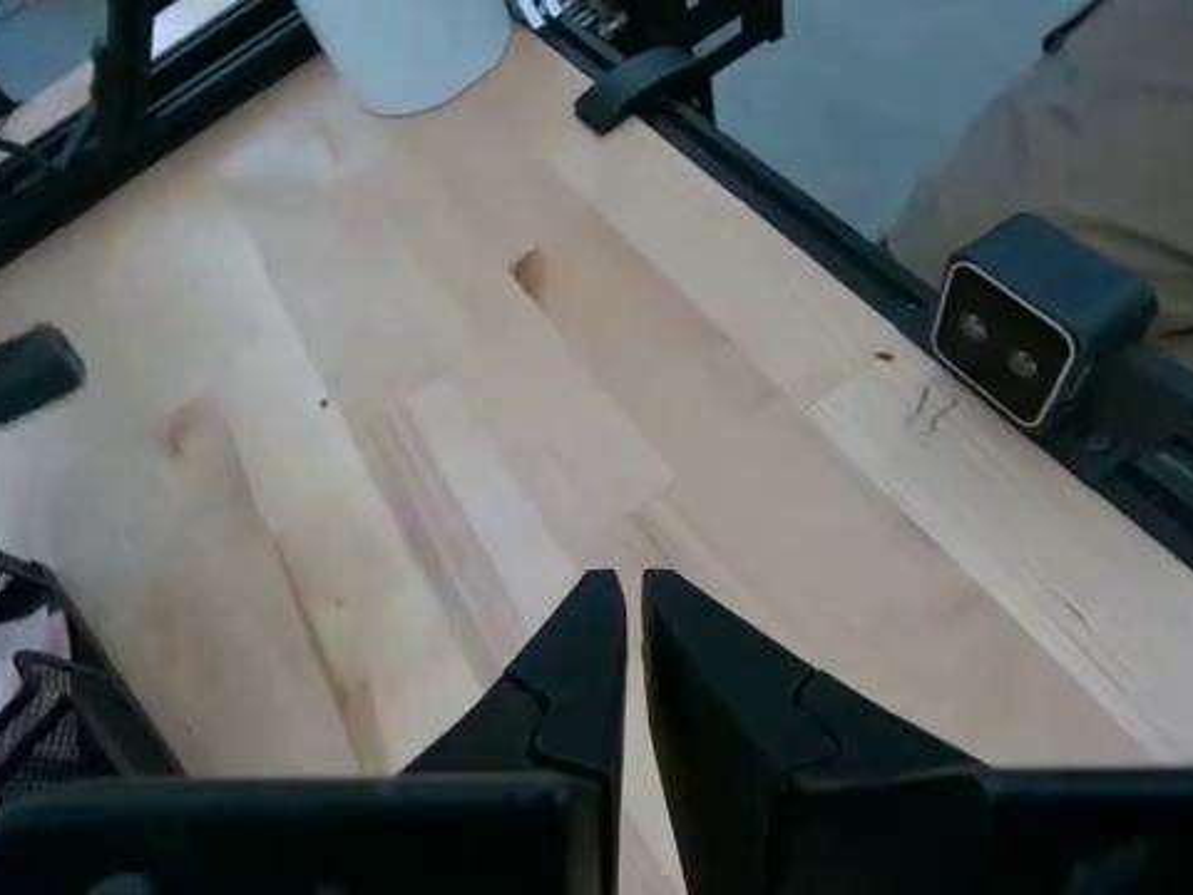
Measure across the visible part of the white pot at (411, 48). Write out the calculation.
Actual size: about 8.7 cm
Edges: (329, 58), (500, 58)
Size in the image = 500 - 329 = 171 px
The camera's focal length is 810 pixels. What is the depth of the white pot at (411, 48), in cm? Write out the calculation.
Depth = focal length * actual size / size in the image = 810 * 8.7 / 171 = 41.2 cm
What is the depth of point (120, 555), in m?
0.337
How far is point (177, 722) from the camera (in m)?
0.289
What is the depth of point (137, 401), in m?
0.381
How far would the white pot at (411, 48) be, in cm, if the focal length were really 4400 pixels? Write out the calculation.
Depth = focal length * actual size / size in the image = 4400 * 8.7 / 171 = 223.9 cm
